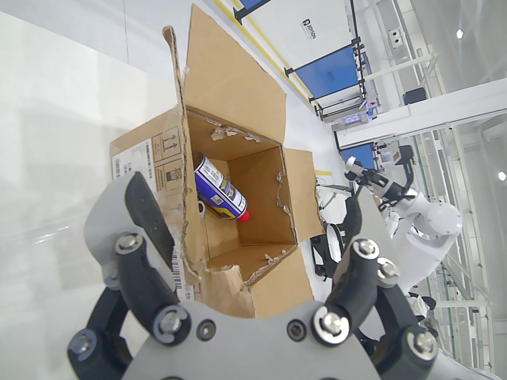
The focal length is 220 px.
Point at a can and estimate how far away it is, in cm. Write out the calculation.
Location: (216, 191)
Opposite edges: (204, 201), (227, 179)
Apparent span = sqrt((227 - 204)^2 + (201 - 179)^2) = 32 px
Real span ≈ 6.5 cm
Depth = focal length * real span / apparent span = 220 * 6.5 / 32 = 44.7 cm
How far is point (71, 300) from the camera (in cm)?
24.4
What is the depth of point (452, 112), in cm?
421.3
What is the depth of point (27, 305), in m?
0.210
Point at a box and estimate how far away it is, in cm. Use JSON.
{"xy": [260, 267], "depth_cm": 35.2}
